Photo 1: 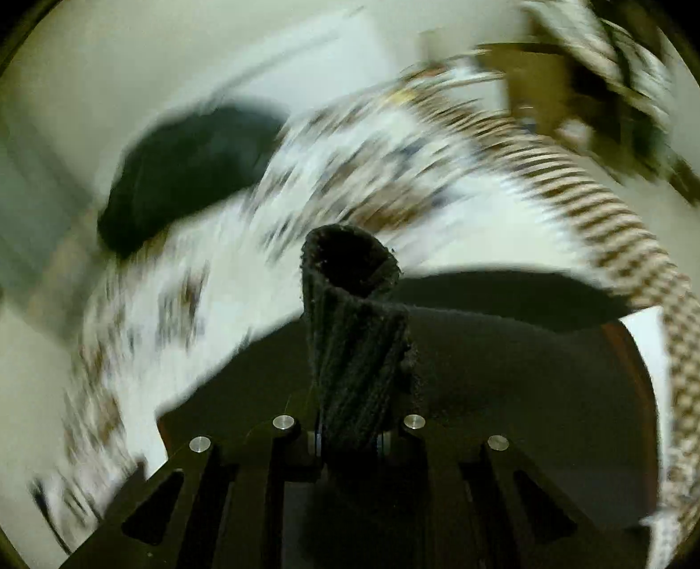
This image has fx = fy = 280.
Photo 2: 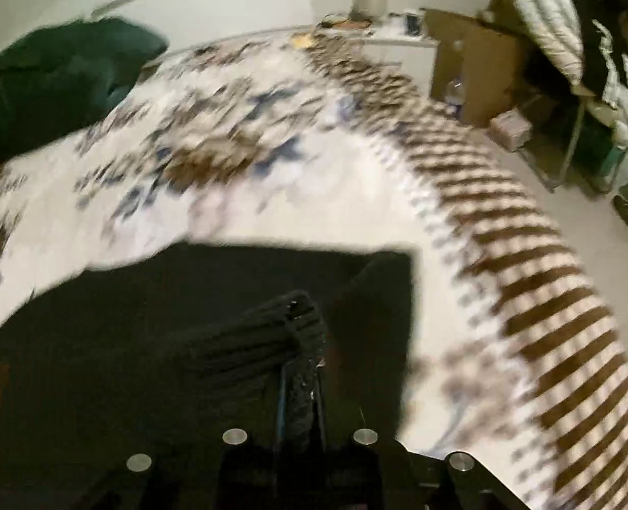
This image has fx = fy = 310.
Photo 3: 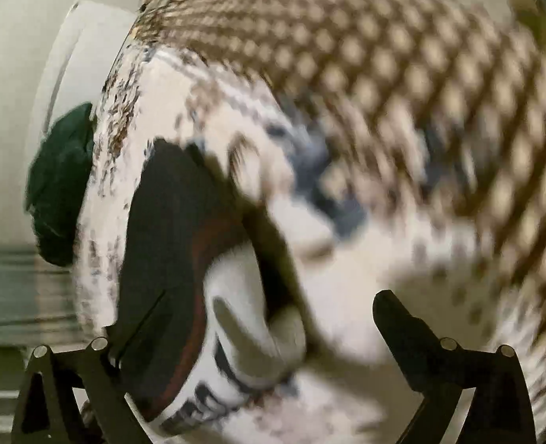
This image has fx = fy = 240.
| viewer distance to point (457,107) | 5 inches. |
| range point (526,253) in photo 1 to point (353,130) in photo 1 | 31 inches. |
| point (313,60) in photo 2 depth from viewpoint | 29 inches. |
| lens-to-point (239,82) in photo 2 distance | 26 inches. |
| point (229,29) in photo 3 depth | 11 inches. |
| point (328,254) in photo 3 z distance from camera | 8 inches. |
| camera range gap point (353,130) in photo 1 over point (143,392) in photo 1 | 17 inches. |
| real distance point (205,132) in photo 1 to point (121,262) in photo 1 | 28 inches. |
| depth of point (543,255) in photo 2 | 12 inches. |
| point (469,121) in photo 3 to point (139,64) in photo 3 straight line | 34 inches. |
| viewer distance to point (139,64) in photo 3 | 23 inches. |
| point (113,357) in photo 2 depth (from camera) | 9 inches. |
